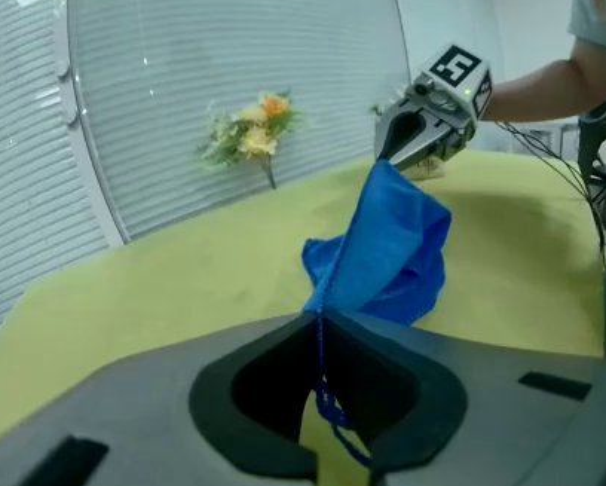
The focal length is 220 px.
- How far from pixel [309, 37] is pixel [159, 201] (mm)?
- 589 millimetres
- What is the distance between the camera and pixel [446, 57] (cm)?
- 19.3 centimetres
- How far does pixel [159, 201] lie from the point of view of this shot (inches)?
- 17.8 inches
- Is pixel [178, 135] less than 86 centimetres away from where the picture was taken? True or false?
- true
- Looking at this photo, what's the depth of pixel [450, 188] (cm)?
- 36.8 centimetres
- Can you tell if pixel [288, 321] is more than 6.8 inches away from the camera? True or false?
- false
